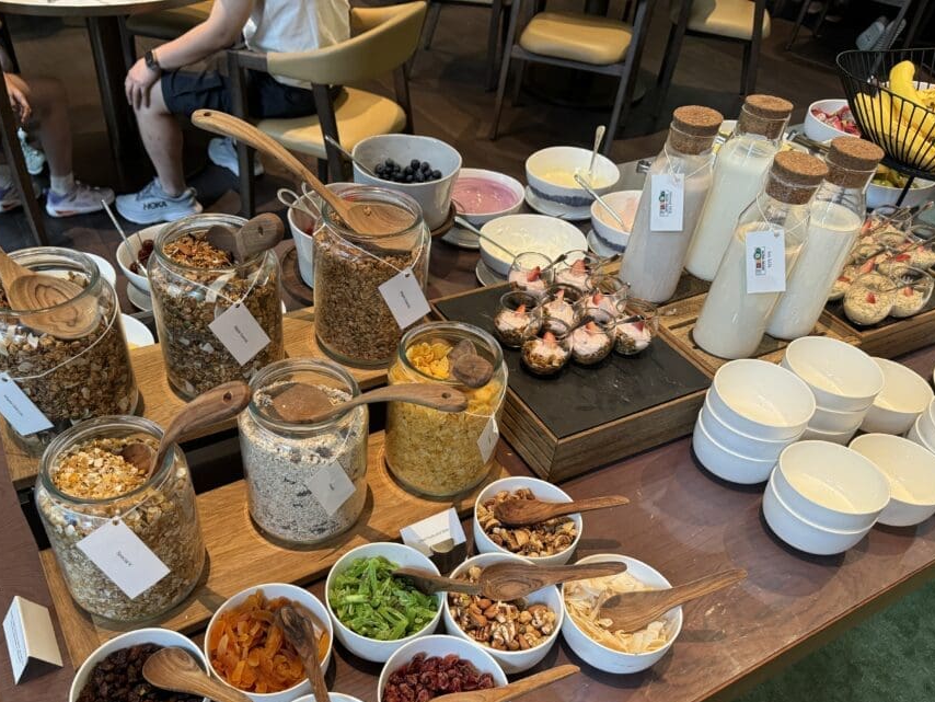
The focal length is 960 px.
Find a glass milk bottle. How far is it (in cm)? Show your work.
Position in the image: (760, 260)
Edges: (717, 356), (805, 153)
Size in pixels = sqrt((805 - 717)^2 + (356 - 153)^2) = 221 px
Physical size: about 22.8 cm
Depth = focal length * physical size / size in pixels = 960 * 22.8 / 221 = 99.0 cm
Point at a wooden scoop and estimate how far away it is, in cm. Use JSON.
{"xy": [3, 264], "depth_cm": 85.3}
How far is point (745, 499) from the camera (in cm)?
101.7
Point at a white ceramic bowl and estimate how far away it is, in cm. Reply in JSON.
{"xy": [117, 646], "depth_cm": 78.4}
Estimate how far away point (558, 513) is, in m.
0.896
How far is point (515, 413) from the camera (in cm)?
100.2
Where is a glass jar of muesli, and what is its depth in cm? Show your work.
Position in the image: (125, 501)
Edges: (82, 424), (161, 612)
Size in pixels = sqrt((161 - 82)^2 + (612 - 424)^2) = 204 px
Physical size: about 16.7 cm
Depth = focal length * physical size / size in pixels = 960 * 16.7 / 204 = 78.6 cm
